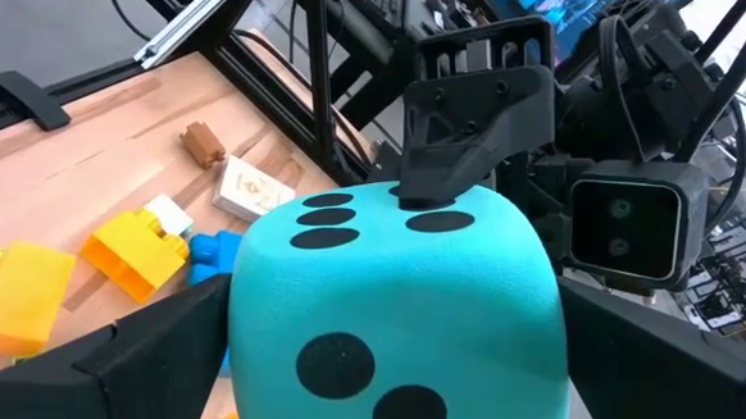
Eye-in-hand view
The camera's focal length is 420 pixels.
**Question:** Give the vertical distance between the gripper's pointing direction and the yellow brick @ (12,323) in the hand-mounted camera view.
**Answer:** It's 9.0 cm down.

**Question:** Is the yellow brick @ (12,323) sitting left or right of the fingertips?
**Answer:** That's left.

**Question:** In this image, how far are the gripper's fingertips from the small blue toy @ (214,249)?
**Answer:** I estimate 30.6 cm.

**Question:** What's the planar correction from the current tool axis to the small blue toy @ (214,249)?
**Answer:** The gripper should go 13.7 cm left and 10.3 cm down.

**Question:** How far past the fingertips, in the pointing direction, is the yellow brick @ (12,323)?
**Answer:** Around 11.5 cm to go.

